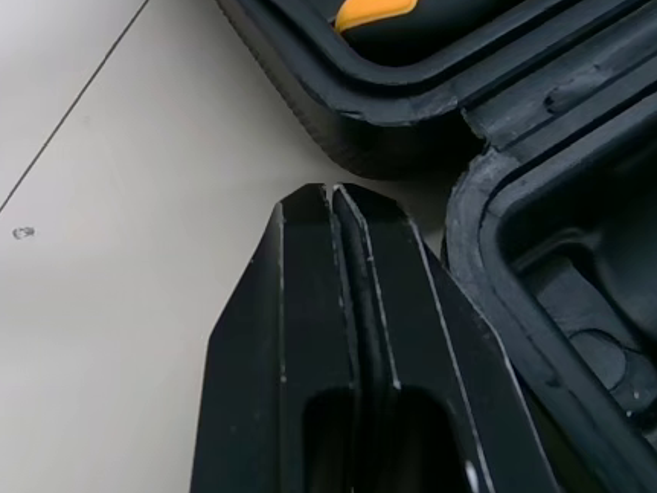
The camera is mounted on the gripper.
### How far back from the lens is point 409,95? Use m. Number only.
0.087

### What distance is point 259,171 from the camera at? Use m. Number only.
0.113

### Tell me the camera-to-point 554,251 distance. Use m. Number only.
0.099

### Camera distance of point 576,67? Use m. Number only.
0.088

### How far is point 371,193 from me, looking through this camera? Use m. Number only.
0.082

